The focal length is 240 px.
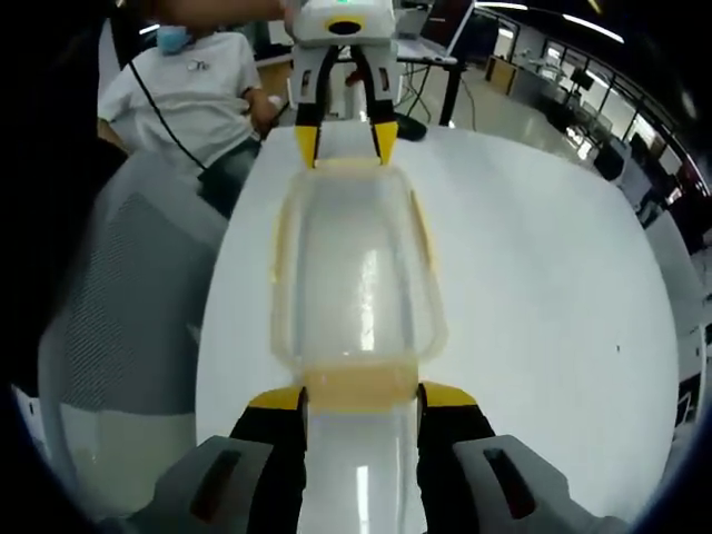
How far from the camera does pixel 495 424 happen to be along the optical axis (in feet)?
0.55

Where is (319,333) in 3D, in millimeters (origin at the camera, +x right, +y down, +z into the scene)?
(-30, 46, 177)

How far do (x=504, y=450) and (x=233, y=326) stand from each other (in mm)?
242

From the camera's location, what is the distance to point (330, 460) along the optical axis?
0.520 ft

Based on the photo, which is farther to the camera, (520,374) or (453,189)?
(453,189)

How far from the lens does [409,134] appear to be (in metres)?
0.36

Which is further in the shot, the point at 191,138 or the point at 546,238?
the point at 191,138

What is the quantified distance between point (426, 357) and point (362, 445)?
0.330 ft

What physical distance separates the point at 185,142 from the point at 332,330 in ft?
2.17

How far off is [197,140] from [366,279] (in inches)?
25.87

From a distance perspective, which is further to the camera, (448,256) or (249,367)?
(448,256)

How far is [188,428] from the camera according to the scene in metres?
0.17

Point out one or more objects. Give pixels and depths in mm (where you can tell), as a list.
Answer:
- chair (124, 312)
- container (359, 278): 195 mm
- white shirt (195, 83)

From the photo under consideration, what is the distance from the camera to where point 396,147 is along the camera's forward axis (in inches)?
14.02

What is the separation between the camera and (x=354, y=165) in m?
0.23

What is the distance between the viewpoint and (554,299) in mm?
227

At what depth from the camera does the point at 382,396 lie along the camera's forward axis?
11.1 centimetres

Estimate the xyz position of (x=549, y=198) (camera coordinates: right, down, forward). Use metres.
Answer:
(0.358, -0.142, 0.320)
